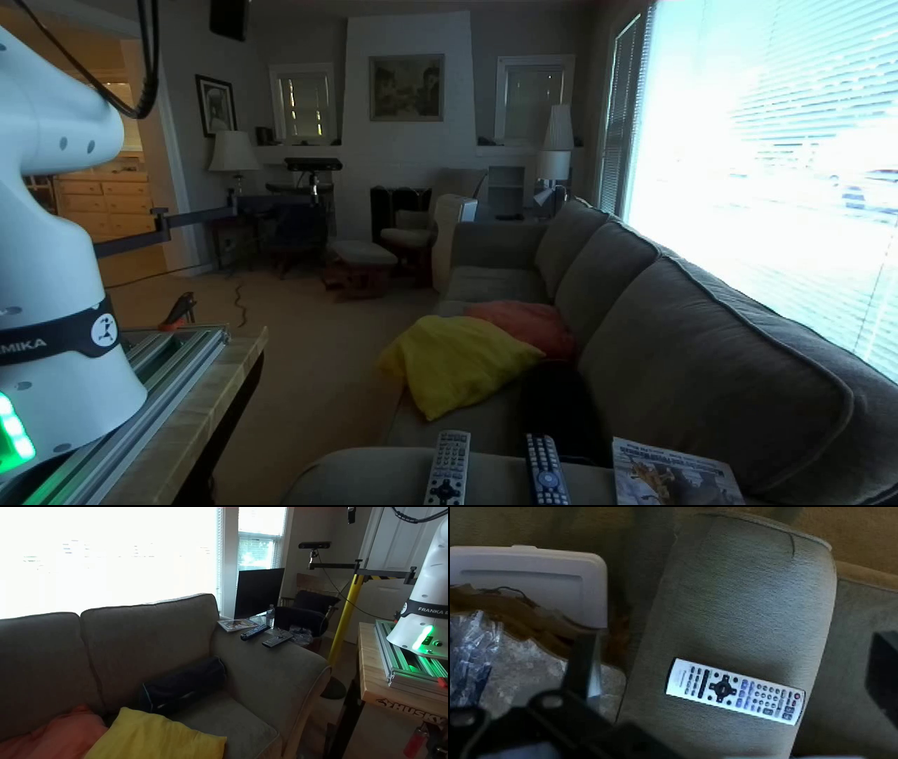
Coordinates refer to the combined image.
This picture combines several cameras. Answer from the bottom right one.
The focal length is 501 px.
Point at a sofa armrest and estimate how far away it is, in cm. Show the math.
Location: (748, 598)
Endpoints: (649, 614), (817, 667)
Size in the image = sqrt((817 - 649)^2 + (667 - 614)^2) = 176 px
True size ≈ 25.9 cm
Distance from the camera = focal length * true size / size in the image = 501 * 25.9 / 176 = 73.7 cm
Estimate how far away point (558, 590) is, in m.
1.286
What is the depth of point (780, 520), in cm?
143.2
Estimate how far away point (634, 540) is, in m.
1.420
